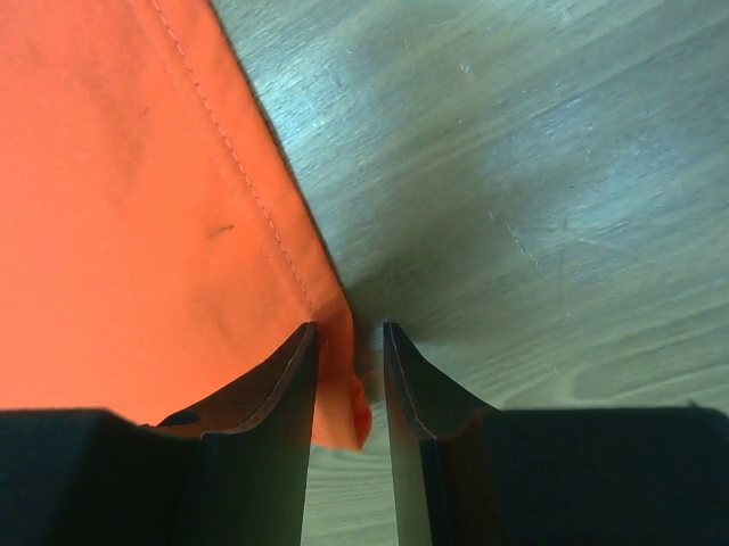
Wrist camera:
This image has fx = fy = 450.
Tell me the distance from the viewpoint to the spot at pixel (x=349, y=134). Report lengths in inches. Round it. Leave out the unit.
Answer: 5
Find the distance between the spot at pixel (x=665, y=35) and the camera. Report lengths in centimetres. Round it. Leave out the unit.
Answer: 10
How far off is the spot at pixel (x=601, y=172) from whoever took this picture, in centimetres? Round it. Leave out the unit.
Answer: 12
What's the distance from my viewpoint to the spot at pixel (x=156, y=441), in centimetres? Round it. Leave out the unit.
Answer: 4
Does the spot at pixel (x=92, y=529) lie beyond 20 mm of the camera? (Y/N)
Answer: Y.
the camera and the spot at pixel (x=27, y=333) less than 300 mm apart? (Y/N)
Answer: Y.
